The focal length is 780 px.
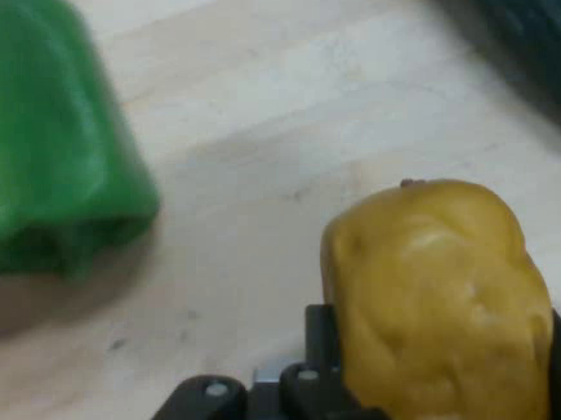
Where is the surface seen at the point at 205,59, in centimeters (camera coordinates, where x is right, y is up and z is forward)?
(-2.7, 5.5, 28.7)

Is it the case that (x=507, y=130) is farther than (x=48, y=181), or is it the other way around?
(x=507, y=130)

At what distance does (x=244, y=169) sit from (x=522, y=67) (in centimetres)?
11.2

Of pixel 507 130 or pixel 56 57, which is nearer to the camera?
pixel 56 57

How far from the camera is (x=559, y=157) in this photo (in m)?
0.289

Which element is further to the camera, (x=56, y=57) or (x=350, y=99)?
(x=350, y=99)

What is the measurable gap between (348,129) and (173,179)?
0.067 metres

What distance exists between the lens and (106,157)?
0.710 feet

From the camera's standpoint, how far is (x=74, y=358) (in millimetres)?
277

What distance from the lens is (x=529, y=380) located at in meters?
0.149

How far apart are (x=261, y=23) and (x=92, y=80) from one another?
3.44 inches

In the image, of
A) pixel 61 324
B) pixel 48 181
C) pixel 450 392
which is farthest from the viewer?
pixel 61 324

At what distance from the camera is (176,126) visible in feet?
0.933

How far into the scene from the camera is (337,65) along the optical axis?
289 mm

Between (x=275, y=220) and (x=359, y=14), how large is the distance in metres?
0.083

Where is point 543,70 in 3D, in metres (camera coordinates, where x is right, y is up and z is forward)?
(0.096, 0.051, 0.282)

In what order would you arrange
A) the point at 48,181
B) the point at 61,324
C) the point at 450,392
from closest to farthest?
the point at 450,392 → the point at 48,181 → the point at 61,324

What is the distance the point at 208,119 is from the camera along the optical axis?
0.285 m

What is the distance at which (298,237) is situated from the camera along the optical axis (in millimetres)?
283

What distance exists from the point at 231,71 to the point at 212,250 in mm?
66

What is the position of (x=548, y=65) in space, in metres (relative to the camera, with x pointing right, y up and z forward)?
(0.096, 0.052, 0.279)

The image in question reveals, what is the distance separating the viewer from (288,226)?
0.283 metres

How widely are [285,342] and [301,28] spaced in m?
0.115
